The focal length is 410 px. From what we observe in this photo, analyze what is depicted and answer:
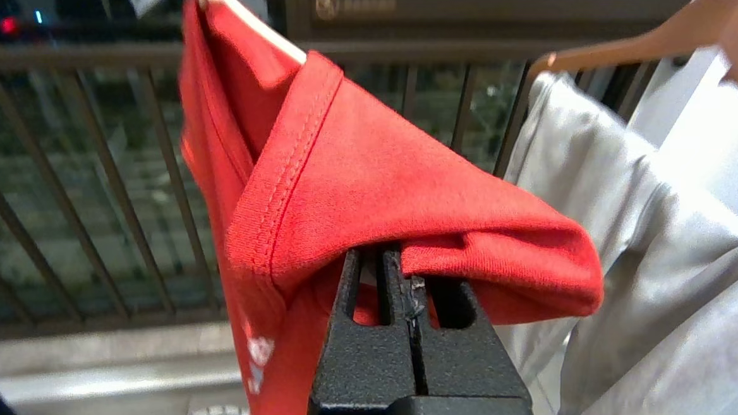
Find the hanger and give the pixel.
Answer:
[261,28]

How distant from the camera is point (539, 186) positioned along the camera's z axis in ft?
1.767

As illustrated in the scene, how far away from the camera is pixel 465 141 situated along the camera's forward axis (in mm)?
993

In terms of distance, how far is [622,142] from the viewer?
41.9cm

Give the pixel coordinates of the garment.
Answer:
(394, 177)

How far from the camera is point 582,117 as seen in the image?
470mm

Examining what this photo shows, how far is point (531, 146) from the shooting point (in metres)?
0.546

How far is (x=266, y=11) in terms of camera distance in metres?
0.746

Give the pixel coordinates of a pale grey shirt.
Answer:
(647, 239)

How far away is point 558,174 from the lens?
50.6cm
